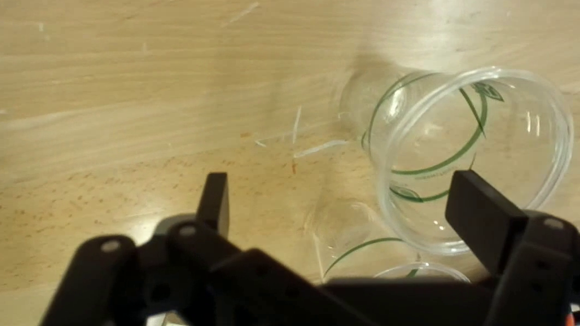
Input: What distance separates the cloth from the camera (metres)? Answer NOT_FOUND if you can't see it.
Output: NOT_FOUND
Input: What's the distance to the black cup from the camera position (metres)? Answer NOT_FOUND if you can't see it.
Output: NOT_FOUND
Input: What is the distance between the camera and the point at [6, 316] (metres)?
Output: ~0.303 m
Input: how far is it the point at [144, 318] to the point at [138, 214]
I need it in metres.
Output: ~0.194 m
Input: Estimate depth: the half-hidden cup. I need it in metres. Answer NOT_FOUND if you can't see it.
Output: ~0.327 m
